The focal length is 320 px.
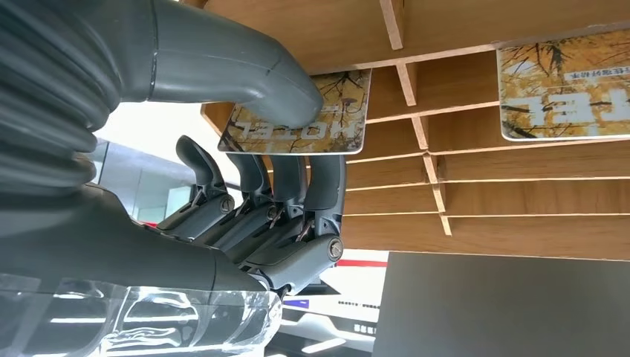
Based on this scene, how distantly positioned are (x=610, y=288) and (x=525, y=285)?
0.05m

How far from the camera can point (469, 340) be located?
24.5cm

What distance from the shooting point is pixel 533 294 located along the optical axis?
0.780 ft

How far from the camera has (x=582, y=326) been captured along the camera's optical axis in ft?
0.71

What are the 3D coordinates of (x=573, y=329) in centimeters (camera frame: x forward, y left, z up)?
(21.8, -17.9, -10.1)

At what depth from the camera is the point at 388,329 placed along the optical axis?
0.916 feet

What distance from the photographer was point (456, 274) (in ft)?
0.89

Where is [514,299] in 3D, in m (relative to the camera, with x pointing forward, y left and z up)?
(0.242, -0.153, -0.089)

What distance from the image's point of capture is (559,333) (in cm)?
22.1

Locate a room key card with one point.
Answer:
(338,118)

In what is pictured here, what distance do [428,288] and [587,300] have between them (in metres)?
0.11

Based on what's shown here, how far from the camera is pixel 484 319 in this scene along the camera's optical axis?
0.25 meters

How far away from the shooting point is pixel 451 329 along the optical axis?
0.835 ft

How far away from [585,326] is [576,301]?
16 mm
